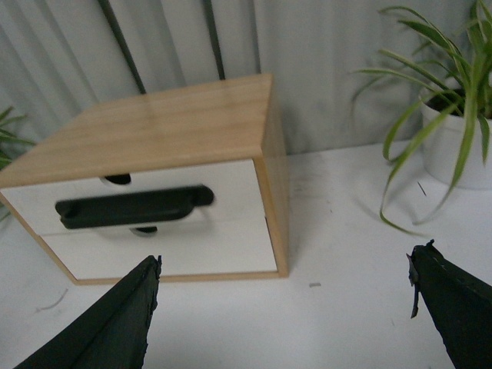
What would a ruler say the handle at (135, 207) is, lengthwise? 0.180 metres.
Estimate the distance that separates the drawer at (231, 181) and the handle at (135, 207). 0.108 metres.
